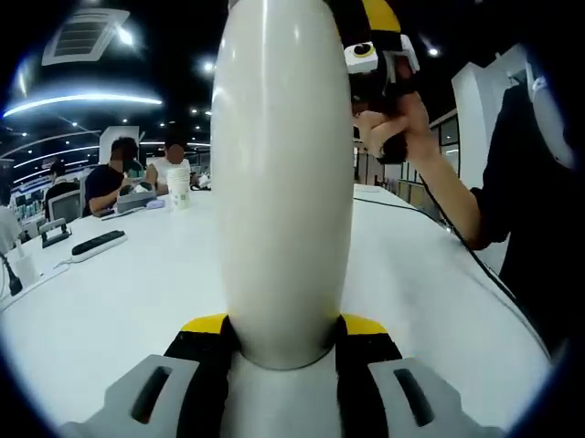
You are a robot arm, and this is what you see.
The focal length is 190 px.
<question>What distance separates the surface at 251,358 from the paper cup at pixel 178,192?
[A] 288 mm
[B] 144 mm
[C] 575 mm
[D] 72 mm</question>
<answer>C</answer>
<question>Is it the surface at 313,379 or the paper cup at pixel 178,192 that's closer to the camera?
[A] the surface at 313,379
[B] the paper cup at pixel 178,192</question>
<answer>A</answer>
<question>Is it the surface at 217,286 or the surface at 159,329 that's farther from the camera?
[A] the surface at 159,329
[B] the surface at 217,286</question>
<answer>B</answer>
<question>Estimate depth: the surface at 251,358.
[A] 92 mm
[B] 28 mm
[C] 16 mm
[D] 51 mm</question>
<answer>A</answer>
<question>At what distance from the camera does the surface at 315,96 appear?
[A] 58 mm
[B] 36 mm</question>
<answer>A</answer>
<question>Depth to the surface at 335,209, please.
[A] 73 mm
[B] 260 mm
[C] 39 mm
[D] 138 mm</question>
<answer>A</answer>
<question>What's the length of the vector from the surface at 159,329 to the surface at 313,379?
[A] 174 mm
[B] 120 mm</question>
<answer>B</answer>
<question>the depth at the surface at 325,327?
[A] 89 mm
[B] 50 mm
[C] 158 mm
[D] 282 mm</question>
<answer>A</answer>
